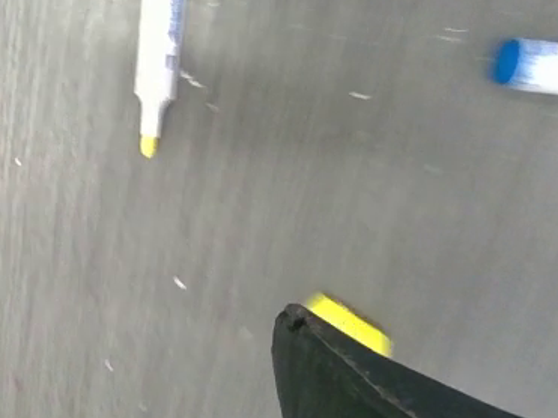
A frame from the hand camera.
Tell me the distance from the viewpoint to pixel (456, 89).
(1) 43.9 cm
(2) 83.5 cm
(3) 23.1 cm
(3) 23.1 cm
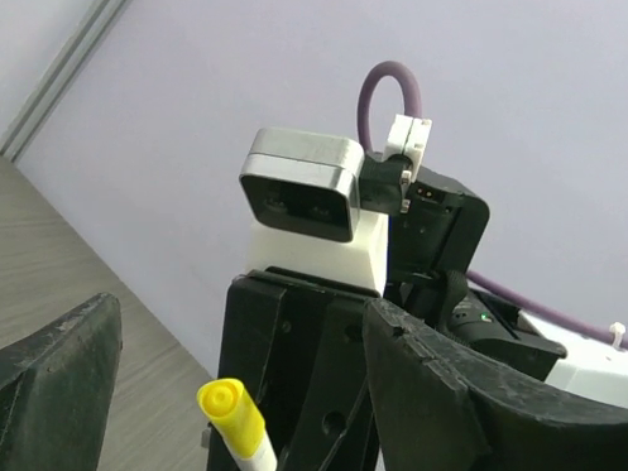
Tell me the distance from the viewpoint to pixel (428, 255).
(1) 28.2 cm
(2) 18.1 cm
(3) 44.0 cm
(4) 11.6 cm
(1) 28.2 cm
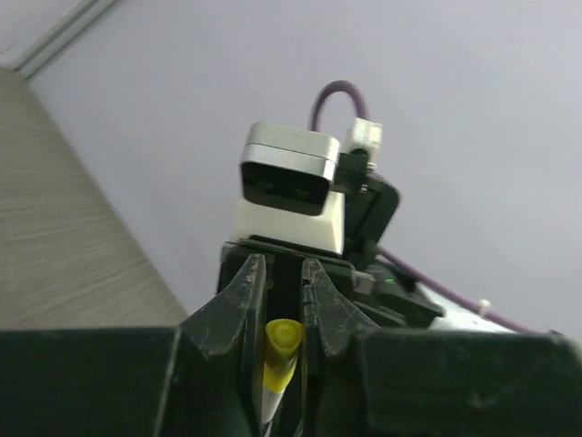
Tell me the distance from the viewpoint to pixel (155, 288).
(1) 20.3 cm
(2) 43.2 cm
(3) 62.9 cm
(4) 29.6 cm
(3) 62.9 cm
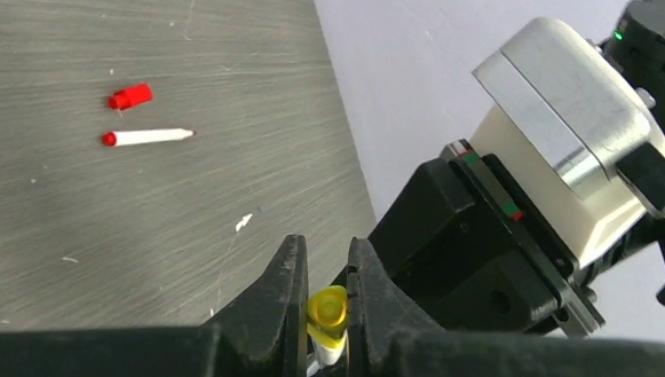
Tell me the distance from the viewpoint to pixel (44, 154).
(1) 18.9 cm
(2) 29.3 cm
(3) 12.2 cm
(2) 29.3 cm
